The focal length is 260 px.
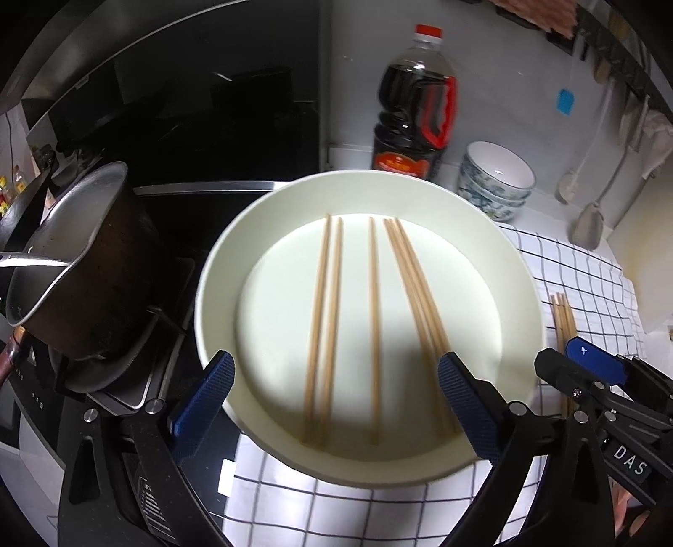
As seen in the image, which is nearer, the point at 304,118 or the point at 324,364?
the point at 324,364

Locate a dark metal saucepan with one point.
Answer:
(85,261)

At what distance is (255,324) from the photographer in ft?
0.72

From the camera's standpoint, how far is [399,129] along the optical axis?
0.27 m

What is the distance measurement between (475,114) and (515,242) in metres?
0.21

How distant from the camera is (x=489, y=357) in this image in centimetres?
20.7

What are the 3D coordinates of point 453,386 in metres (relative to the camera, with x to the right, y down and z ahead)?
(0.047, 0.043, 0.091)

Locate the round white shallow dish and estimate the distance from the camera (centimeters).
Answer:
(219,294), 19.8 centimeters

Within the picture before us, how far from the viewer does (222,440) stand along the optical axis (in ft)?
0.58

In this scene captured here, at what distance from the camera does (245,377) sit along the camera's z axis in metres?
0.19

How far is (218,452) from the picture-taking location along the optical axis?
0.17 meters

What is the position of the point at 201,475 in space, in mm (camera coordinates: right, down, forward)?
(-117, 168, 153)

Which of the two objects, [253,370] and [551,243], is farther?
[551,243]

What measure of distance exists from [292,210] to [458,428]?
26.2cm

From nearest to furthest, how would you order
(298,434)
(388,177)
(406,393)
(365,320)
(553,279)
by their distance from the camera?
(298,434), (406,393), (365,320), (388,177), (553,279)

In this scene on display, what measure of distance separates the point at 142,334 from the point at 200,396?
0.17 m

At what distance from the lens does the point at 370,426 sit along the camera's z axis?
6.83 inches

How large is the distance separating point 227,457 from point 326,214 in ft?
0.89

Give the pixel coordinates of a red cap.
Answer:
(428, 31)

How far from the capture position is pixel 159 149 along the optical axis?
321mm
